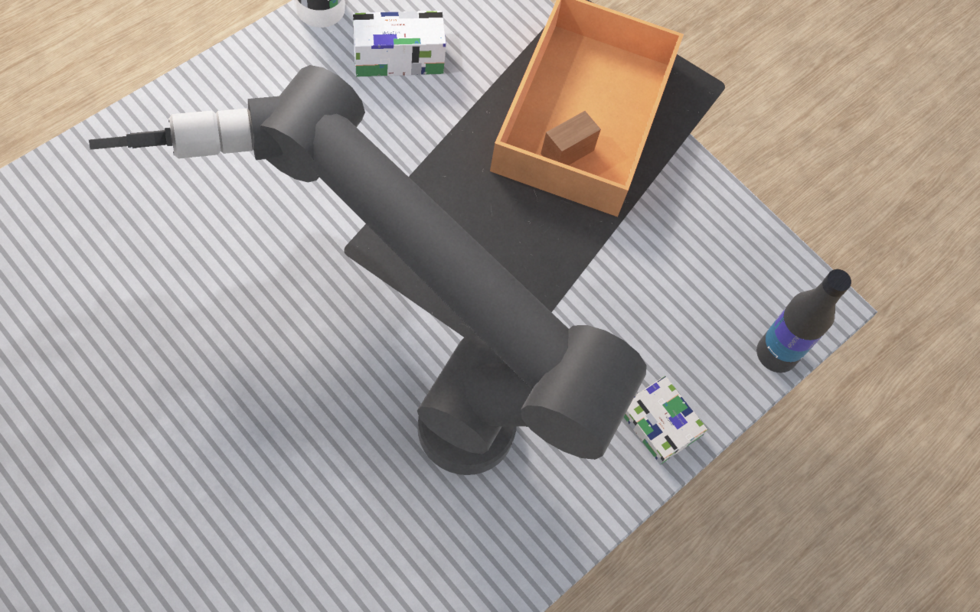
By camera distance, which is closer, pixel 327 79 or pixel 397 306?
pixel 327 79

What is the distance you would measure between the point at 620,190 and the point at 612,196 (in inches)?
0.93

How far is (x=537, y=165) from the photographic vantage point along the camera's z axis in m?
1.584

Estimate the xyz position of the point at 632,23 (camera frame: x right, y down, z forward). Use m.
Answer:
(0.218, -0.433, 1.698)

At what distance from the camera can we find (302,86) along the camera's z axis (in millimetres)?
1345

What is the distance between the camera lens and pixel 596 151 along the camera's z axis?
1669 millimetres

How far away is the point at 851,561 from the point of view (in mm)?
2139

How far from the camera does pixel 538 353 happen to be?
116.8cm

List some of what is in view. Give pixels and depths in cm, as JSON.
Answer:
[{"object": "bottle", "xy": [802, 323], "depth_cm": 141.6}]

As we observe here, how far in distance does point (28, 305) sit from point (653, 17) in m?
1.704

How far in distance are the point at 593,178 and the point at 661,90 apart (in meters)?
0.191

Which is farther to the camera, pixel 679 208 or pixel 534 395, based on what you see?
pixel 679 208

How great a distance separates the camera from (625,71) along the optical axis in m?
1.738

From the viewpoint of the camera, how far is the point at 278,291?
5.007 ft

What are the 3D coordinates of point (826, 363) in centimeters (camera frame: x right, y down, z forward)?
(70.3, 12.1, 231.6)

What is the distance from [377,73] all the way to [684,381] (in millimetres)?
654

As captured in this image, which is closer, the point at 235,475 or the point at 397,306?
the point at 235,475

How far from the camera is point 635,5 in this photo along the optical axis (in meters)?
2.677
